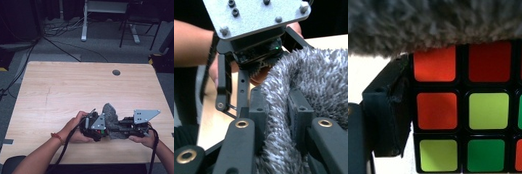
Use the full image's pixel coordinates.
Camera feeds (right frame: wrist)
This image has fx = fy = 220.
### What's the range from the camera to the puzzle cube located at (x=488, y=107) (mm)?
86 mm.

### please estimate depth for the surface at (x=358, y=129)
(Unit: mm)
68 mm.

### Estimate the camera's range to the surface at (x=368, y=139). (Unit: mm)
69 mm.

